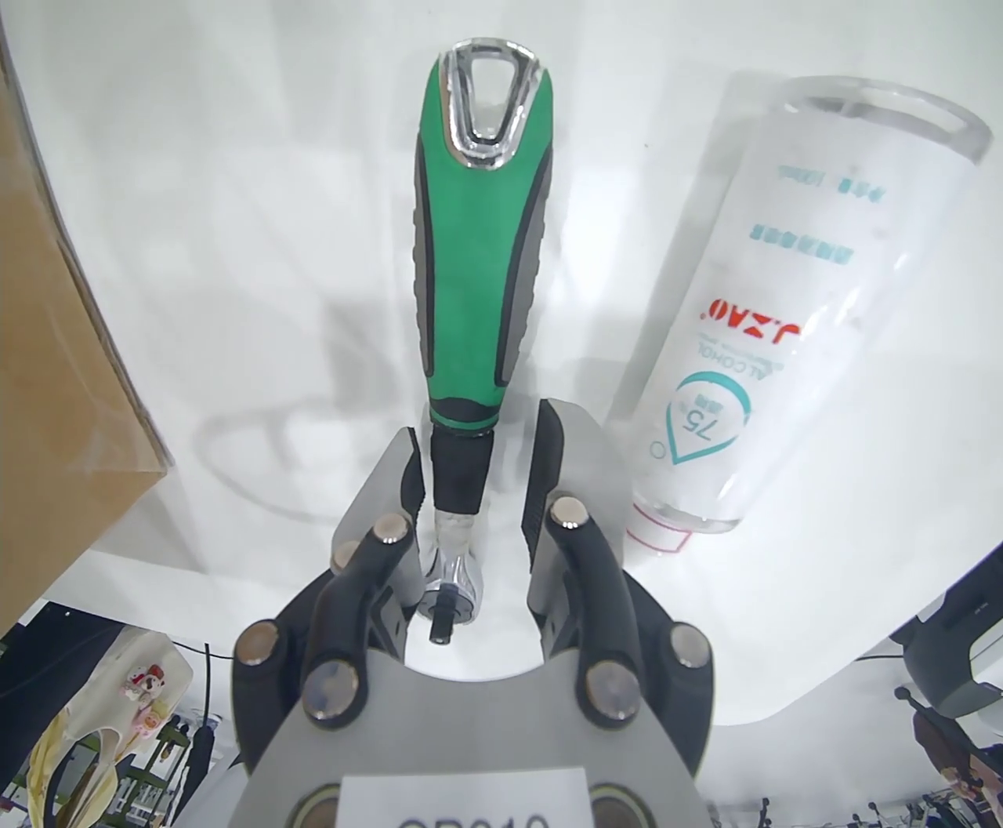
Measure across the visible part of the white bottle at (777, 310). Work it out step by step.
Physical span ≈ 3.7 cm
Opposite edges: (699, 264), (855, 357)
Span in pixels = √((855 - 699)² + (357 - 264)²) = 182 px
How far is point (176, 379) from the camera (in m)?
0.139
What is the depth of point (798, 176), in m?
0.064
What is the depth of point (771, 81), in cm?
7.5
